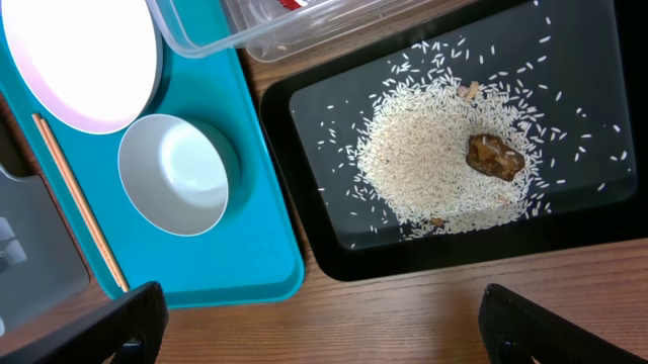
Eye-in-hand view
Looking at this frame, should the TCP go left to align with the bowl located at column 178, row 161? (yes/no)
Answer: yes
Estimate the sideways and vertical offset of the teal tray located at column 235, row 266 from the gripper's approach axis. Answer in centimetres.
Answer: left 10.2 cm, then down 18.0 cm
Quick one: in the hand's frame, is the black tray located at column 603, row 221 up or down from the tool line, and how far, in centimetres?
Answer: down 6.1 cm
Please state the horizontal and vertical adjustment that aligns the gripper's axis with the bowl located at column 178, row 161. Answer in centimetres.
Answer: left 15.5 cm, then down 5.6 cm
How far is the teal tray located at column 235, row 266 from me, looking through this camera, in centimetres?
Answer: 38.4 cm
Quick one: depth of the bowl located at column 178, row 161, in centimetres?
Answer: 35.1 cm
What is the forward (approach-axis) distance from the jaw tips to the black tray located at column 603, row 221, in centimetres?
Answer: 14.4 cm
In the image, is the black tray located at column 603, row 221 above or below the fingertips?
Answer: above
